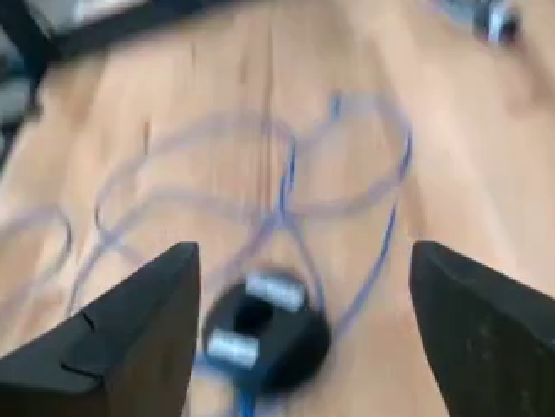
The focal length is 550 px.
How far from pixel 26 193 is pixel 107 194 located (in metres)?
0.11

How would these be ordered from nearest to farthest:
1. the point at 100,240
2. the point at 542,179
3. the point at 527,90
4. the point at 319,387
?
1. the point at 319,387
2. the point at 542,179
3. the point at 527,90
4. the point at 100,240

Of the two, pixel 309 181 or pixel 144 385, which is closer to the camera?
pixel 144 385

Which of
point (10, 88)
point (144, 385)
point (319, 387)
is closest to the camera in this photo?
point (144, 385)

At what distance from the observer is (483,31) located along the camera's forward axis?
45.9cm

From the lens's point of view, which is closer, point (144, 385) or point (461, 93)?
point (144, 385)

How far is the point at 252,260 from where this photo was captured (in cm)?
38.9

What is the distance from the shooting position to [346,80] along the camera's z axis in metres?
0.48

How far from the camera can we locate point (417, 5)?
518 millimetres

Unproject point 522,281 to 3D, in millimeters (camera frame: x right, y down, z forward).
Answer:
(138, 41, 313)

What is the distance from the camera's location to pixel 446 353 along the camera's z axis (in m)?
0.09

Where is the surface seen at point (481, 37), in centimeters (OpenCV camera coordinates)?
(17.3, -14.5, 45.6)

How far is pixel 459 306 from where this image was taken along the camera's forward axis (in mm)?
87

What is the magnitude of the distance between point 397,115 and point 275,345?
0.22 meters

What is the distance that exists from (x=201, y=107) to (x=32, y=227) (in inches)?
7.81

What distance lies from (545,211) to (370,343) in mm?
134

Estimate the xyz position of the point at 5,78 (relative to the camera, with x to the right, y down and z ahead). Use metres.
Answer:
(-0.377, -0.180, 0.729)

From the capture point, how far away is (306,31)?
559 millimetres

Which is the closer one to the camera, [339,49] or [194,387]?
[194,387]

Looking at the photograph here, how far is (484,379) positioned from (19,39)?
2.430ft

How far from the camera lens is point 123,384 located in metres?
0.06

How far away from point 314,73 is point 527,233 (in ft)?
0.83

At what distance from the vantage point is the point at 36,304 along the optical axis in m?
0.44
